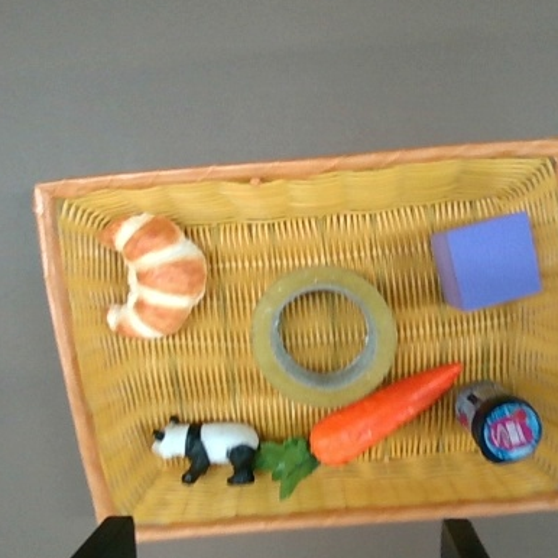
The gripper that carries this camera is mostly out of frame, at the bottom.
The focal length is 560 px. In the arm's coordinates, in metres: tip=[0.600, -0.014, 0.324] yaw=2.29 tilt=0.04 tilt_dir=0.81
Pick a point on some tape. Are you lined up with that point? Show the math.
Tape: at (338, 388)
Spot straight below the gripper: (309, 370)
Error right in the image ≈ 0.025 m
Error up in the image ≈ -0.011 m
Image right, in the arm's axes = (cos(yaw), sin(yaw)) = (cos(2.29), sin(2.29)) = (-0.659, 0.752)
Image up, in the arm's axes = (-sin(yaw), cos(yaw)) = (-0.752, -0.659)
Move = error right × image right + error up × image up = 0.025 × (-0.659, 0.752) + (-0.011) × (-0.752, -0.659) = (-0.008, 0.026) m
New position = tip + move = (0.600, -0.014) + (-0.008, 0.026) = (0.592, 0.012) m
Length of the move = √((-0.008)² + 0.026²) = 0.027 m
Lined up (within 0.02 m)? 0.027 ≥ 0.02, so no
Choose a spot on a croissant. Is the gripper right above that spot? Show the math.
Croissant: at (165, 263)
Spot straight below the gripper: (309, 370)
Error right in the image ≈ -0.104 m
Error up in the image ≈ 0.090 m
Image right, in the arm's axes = (cos(yaw), sin(yaw)) = (cos(2.29), sin(2.29)) = (-0.659, 0.752)
Image up, in the arm's axes = (-sin(yaw), cos(yaw)) = (-0.752, -0.659)
Move = error right × image right + error up × image up = -0.104 × (-0.659, 0.752) + 0.090 × (-0.752, -0.659) = (0.001, -0.138) m
New position = tip + move = (0.600, -0.014) + (0.001, -0.138) = (0.601, -0.152) m
Length of the move = √(0.001² + (-0.138)²) = 0.138 m
Lined up (within 0.02 m)? 0.138 ≥ 0.02, so no
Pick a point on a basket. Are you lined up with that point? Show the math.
Basket: at (365, 213)
Spot straight below the gripper: (309, 370)
Error right in the image ≈ 0.050 m
Error up in the image ≈ 0.129 m
Image right, in the arm's axes = (cos(yaw), sin(yaw)) = (cos(2.29), sin(2.29)) = (-0.659, 0.752)
Image up, in the arm's axes = (-sin(yaw), cos(yaw)) = (-0.752, -0.659)
Move = error right × image right + error up × image up = 0.050 × (-0.659, 0.752) + 0.129 × (-0.752, -0.659) = (-0.130, -0.047) m
New position = tip + move = (0.600, -0.014) + (-0.130, -0.047) = (0.470, -0.061) m
Length of the move = √((-0.130)² + (-0.047)²) = 0.138 m
Lined up (within 0.02 m)? 0.138 ≥ 0.02, so no
